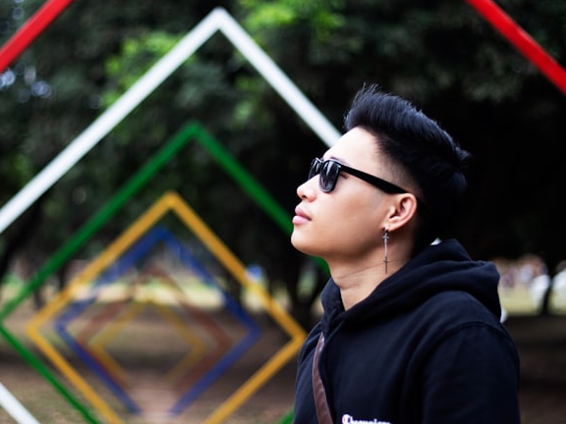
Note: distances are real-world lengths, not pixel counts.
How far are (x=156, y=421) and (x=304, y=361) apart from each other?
1107 cm

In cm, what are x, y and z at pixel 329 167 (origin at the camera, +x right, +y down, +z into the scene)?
(12, -11, 237)

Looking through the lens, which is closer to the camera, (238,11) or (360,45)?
(360,45)

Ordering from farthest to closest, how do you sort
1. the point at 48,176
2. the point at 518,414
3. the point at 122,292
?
1. the point at 122,292
2. the point at 48,176
3. the point at 518,414

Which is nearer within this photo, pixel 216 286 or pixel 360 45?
pixel 360 45

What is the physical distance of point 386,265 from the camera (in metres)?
2.40

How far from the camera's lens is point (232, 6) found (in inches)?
523

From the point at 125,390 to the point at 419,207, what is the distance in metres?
14.4

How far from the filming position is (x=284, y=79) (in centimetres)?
563

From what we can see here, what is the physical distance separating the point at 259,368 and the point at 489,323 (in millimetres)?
20156

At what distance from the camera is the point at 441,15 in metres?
10.2

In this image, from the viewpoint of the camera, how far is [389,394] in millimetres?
2095

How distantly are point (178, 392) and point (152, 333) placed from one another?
15.4 m

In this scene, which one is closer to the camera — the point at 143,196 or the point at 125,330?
the point at 143,196

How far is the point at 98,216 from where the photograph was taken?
8.50 meters

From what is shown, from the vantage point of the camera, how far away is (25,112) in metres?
14.8

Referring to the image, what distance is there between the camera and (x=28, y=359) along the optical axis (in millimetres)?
8377

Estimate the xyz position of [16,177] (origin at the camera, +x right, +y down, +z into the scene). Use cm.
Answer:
(-477, -62, 1663)

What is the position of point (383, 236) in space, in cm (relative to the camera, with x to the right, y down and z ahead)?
(25, 6, 238)

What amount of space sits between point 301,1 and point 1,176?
8.25 m

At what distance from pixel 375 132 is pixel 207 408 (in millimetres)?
13307

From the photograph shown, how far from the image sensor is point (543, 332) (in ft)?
53.0

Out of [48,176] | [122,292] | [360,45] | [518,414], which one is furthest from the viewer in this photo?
[122,292]
